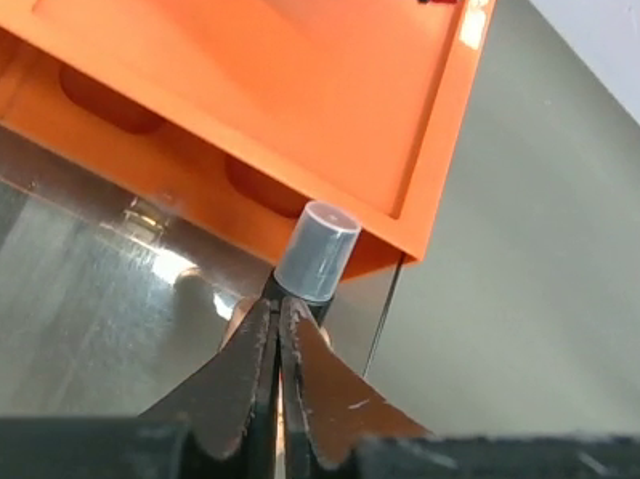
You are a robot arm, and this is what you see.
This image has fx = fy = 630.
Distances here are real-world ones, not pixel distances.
The distance of the spot at (x=214, y=212) from the spot at (x=425, y=415) is about 8.0 inches.
The picture puts the spot at (x=350, y=388) at a depth of 3.6 inches.
When the spot at (x=433, y=196) and the spot at (x=93, y=367) are compared by distance to the camera, the closer is the spot at (x=433, y=196).
The distance from the spot at (x=148, y=18) to the spot at (x=433, y=196) is 4.5 inches.
